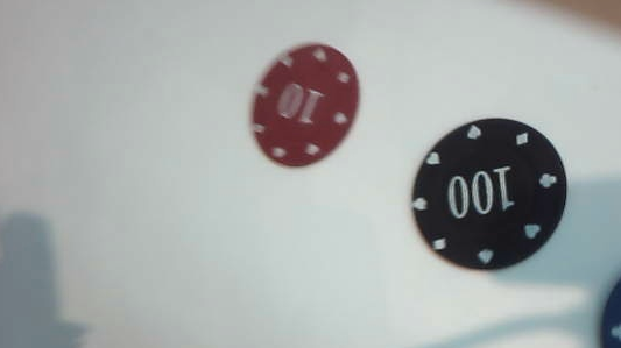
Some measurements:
| the black chip seen at (x=488, y=194) width estimate (cm) | 3.8 |
| the black chip seen at (x=488, y=194) camera range (cm) | 13.3 |
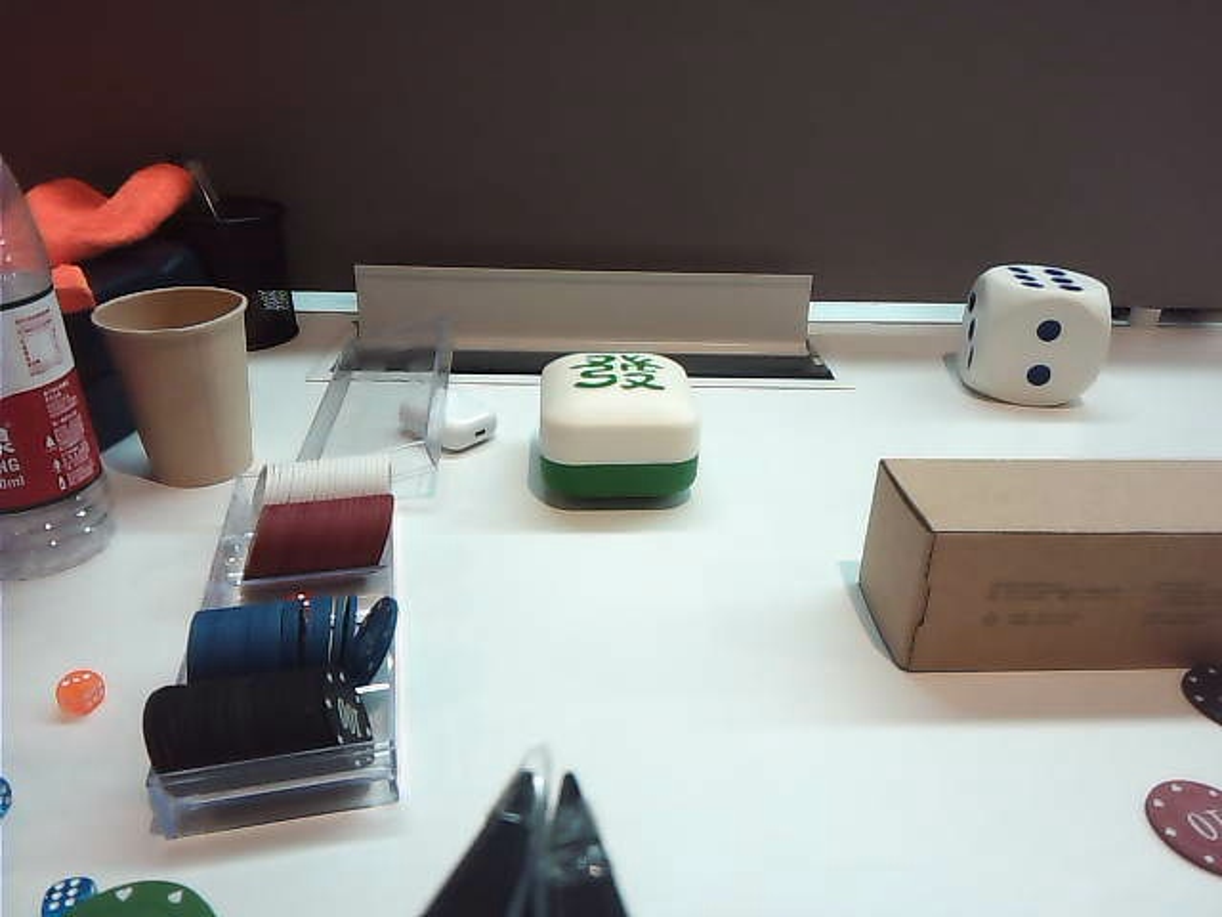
| the box seen at (x=1041, y=566) camera range (cm) | 34.1 |
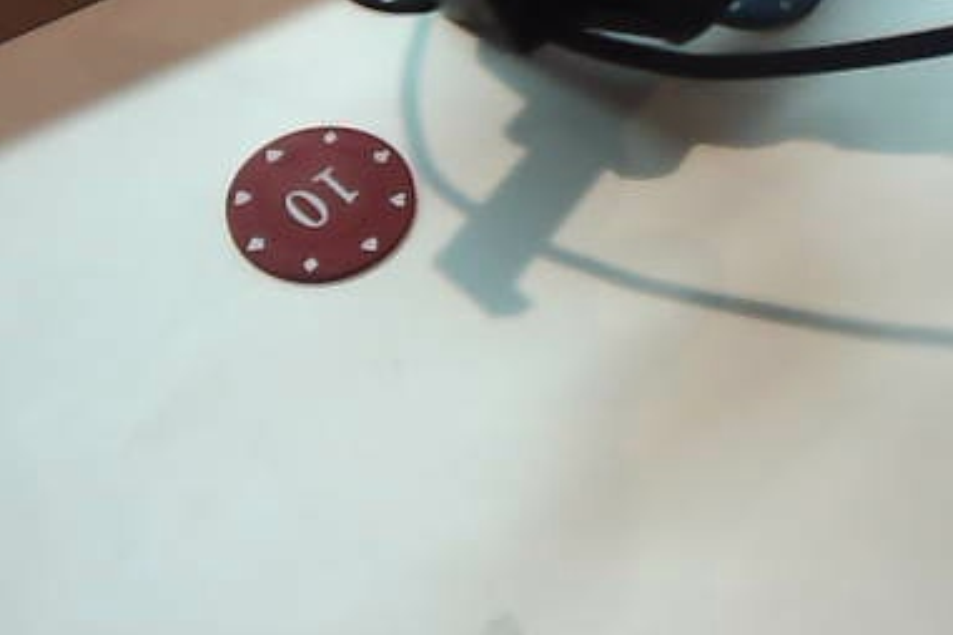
| the red chip seen at (x=317, y=202) camera range (cm) | 23.8 |
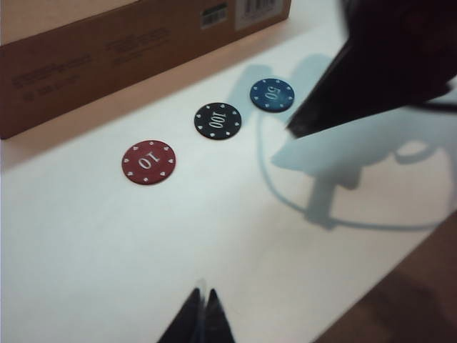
| the black chip seen at (x=218, y=120) camera range (cm) | 26.3 |
